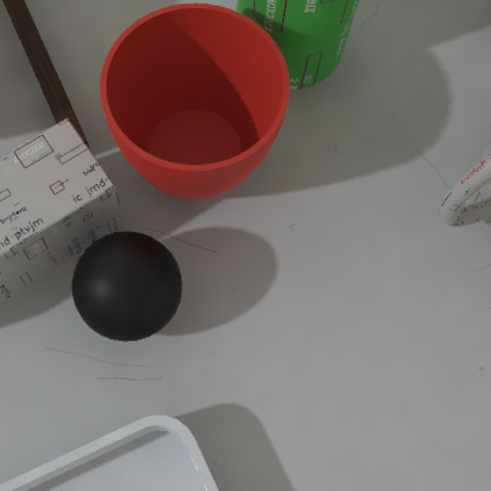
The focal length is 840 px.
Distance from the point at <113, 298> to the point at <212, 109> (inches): 5.7
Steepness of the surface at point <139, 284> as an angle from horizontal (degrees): 22
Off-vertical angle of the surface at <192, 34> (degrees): 7
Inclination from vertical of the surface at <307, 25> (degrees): 0
